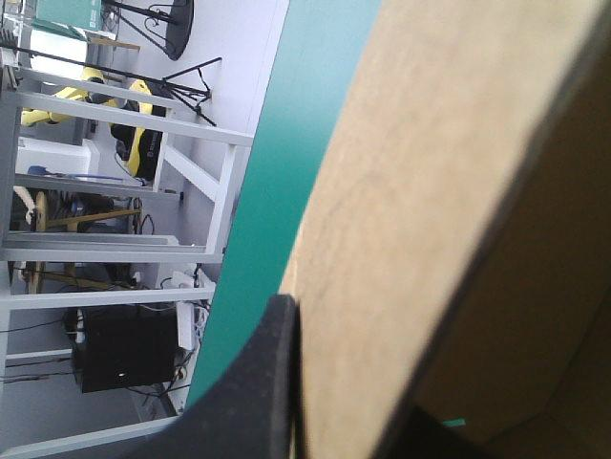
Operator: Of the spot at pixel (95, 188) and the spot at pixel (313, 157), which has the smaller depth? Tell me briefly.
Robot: I'd say the spot at pixel (313, 157).
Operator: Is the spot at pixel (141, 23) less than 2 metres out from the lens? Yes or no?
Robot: no
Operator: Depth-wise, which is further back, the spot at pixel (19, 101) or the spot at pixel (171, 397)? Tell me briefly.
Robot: Probably the spot at pixel (171, 397).
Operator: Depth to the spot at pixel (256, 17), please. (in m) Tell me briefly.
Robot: It's about 2.38 metres away.
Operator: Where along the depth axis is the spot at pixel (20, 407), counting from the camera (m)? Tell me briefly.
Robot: 2.71 metres or so.
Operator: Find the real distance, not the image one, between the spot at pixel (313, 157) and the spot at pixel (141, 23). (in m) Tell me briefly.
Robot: Best guess: 3.90 metres.
